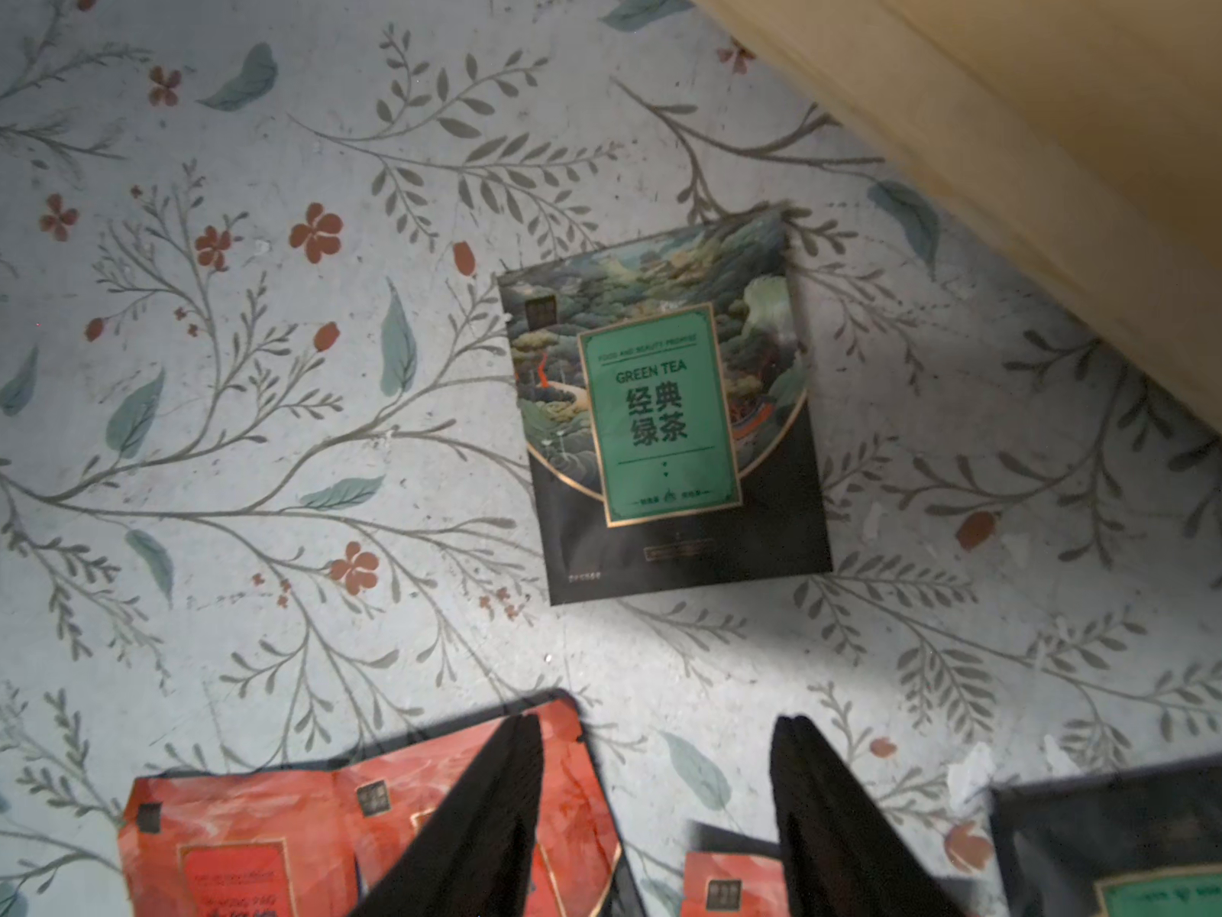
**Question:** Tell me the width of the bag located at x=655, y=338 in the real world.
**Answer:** 8.0 cm.

